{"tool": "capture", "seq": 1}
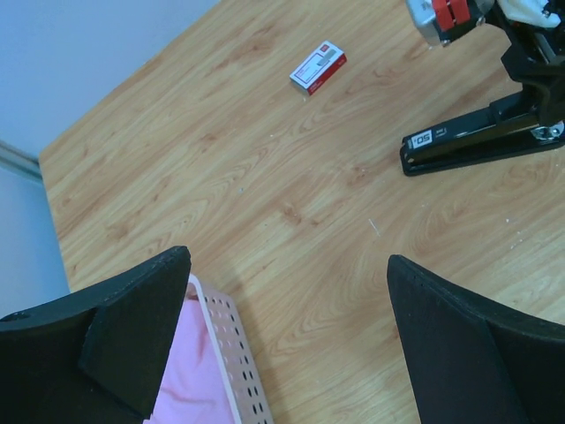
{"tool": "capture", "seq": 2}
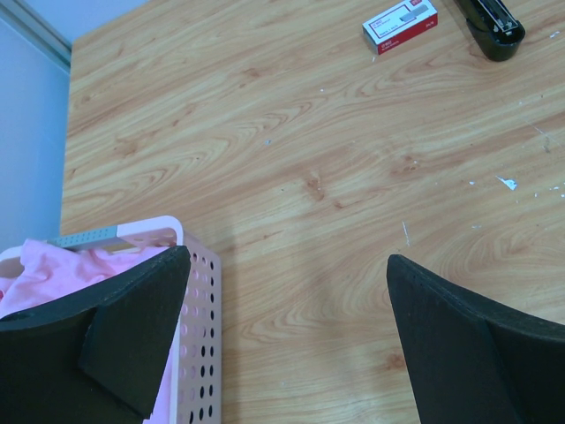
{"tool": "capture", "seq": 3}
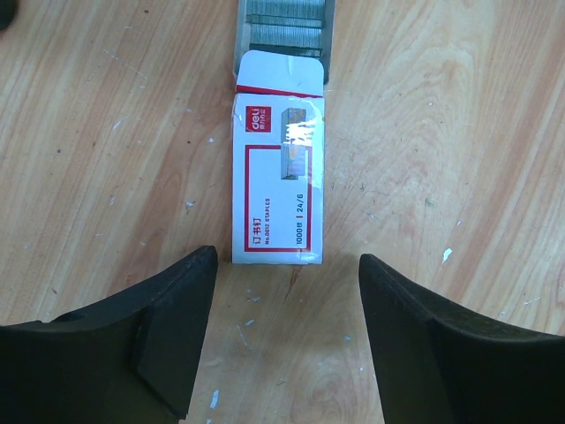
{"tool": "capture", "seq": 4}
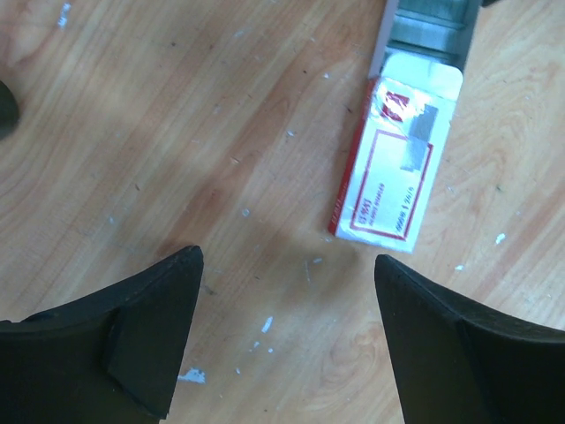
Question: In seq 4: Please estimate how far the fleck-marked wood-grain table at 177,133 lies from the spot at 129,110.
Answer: I get 2.1 cm.

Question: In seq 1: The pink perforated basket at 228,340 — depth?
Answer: The camera is 32.4 cm from the pink perforated basket at 228,340.

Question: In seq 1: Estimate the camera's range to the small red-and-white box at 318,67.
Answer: I'd say 44.6 cm.

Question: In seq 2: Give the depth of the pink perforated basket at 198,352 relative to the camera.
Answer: Estimated at 26.8 cm.

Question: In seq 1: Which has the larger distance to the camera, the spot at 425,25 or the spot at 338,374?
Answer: Looks like the spot at 338,374.

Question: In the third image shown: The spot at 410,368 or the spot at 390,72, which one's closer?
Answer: The spot at 410,368 is closer.

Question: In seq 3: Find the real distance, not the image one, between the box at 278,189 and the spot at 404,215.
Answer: About 6.2 cm, straight-line.

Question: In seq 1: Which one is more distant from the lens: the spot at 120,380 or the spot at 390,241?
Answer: Probably the spot at 390,241.

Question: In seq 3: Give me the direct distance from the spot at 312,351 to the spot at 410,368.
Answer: ~7.8 cm

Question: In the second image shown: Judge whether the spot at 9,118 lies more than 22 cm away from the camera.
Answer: Yes.

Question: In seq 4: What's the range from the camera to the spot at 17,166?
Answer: About 13.6 cm from the camera.

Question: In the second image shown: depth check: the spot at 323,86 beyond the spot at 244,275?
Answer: Yes.

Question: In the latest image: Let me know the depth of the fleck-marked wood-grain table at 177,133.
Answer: 14.4 cm, roughly.

